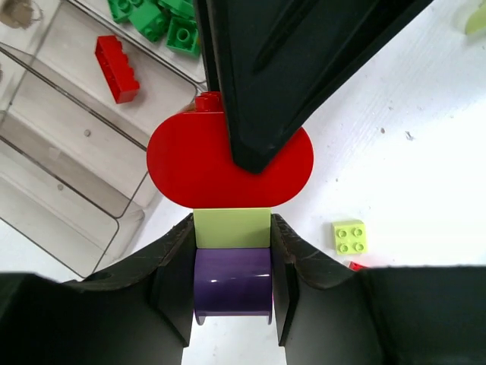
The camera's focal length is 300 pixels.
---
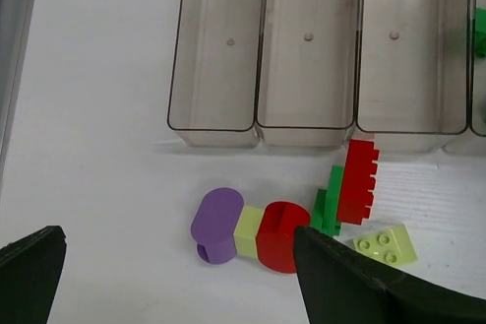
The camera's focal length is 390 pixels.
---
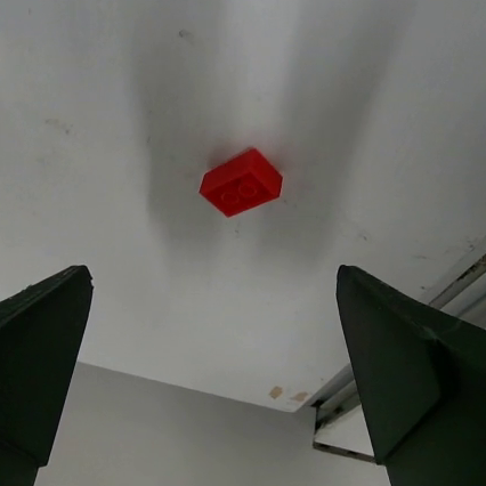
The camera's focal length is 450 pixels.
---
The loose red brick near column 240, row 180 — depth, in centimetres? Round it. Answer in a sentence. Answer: From the lens, the loose red brick near column 240, row 180 is about 15 cm away.
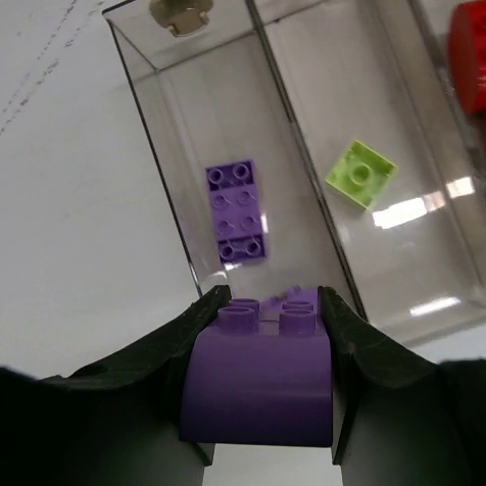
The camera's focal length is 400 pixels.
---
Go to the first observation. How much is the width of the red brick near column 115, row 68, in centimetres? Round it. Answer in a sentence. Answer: Width-wise, the red brick near column 115, row 68 comes in at 3 cm.
